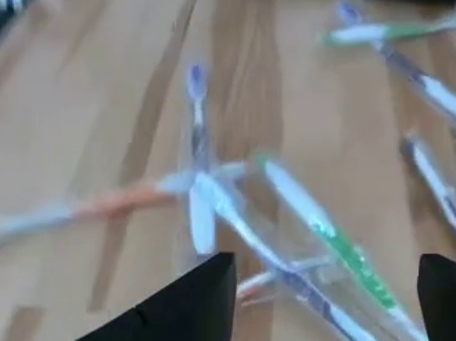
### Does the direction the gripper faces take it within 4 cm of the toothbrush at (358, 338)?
no

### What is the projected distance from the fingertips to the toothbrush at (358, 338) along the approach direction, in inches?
~3.7 in

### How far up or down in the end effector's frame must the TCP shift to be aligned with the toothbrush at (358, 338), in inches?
down: 3.7 in

